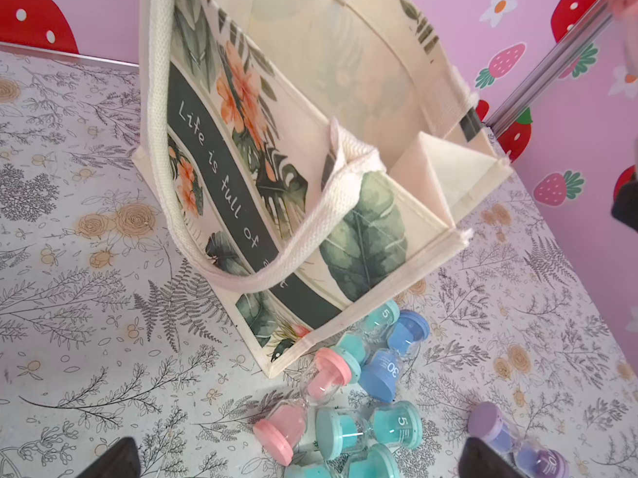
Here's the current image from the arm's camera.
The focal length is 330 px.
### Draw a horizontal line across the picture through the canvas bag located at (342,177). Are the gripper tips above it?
no

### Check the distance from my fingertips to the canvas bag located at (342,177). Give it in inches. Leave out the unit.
4.1

